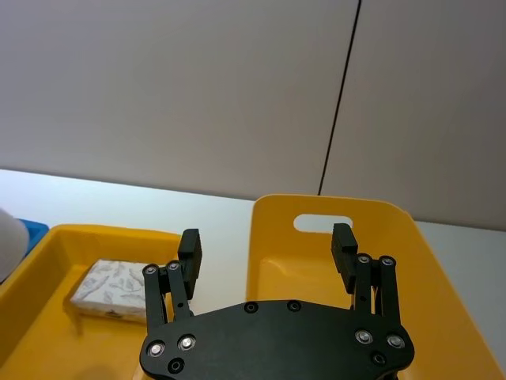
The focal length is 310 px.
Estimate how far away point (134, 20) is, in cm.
41.3
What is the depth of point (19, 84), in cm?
48.7
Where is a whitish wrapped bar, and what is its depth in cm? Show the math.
Pixel: (107, 286)
Edge pixels: (107, 316), (112, 260)
Size in pixels = √((112 − 107)² + (316 − 260)²) = 56 px
Real size ≈ 6.2 cm
Depth = focal length × real size ÷ size in pixels = 310 × 6.2 ÷ 56 = 34.3 cm
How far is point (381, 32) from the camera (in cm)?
38.4
